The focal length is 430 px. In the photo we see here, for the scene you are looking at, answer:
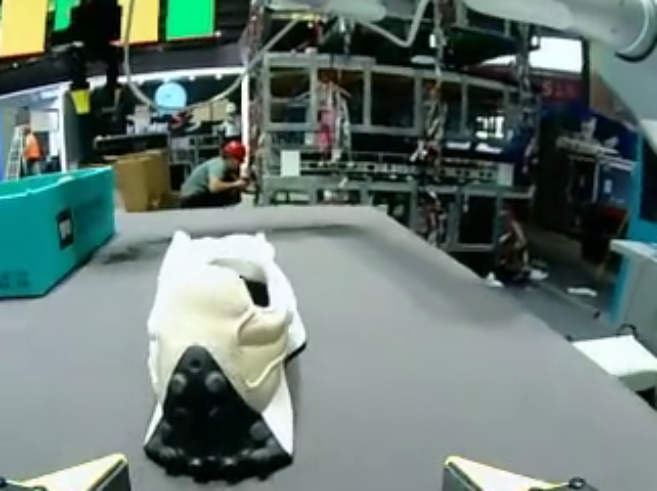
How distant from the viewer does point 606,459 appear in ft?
0.748

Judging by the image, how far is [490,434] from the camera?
265 millimetres

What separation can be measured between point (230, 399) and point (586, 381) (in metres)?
0.312

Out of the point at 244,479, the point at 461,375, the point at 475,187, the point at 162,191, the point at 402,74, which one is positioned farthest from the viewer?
the point at 162,191

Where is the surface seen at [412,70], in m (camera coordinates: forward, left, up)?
(2.428, -0.503, 1.061)

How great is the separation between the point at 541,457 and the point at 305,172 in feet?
8.140

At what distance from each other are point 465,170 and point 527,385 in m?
2.638

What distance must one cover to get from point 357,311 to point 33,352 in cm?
34.4

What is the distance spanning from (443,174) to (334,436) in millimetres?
2660

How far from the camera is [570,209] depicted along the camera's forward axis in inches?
164.97

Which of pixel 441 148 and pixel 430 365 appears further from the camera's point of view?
pixel 441 148

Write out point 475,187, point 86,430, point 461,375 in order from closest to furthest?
point 86,430 < point 461,375 < point 475,187

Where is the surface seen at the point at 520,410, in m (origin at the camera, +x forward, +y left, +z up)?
(0.292, -0.150, -0.121)

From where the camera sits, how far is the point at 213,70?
5.296 metres

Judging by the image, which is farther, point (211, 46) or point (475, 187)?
point (211, 46)

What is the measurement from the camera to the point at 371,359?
37.0cm

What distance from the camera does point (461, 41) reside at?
256.1 centimetres

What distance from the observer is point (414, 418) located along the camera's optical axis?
0.285 m

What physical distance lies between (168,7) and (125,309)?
510.6cm

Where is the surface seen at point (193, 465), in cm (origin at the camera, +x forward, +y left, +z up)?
(21.0, 7.5, -12.1)

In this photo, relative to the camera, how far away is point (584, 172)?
13.318ft

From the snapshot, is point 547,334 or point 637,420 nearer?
point 637,420

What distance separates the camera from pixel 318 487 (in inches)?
8.55
